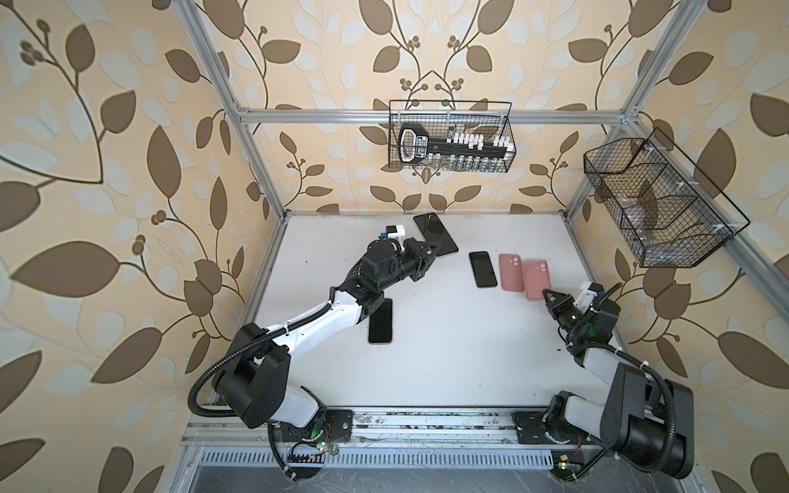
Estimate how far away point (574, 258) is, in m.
1.095
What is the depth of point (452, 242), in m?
0.775
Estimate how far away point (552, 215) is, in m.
1.219
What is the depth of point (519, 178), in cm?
113.1
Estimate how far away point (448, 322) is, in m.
0.935
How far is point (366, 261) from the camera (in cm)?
59.8
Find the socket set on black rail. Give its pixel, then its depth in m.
(415, 143), 0.845 m
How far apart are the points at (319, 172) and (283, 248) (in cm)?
31.4
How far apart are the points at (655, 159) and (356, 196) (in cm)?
94.4
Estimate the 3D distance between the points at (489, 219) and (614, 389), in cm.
83.0
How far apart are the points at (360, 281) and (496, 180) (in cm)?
72.6
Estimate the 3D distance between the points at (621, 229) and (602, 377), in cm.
38.9
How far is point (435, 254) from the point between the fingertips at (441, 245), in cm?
4.7
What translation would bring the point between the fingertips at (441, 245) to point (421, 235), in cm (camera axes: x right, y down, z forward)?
-5.1, -2.5, 1.6
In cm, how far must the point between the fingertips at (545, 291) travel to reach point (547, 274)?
6.1
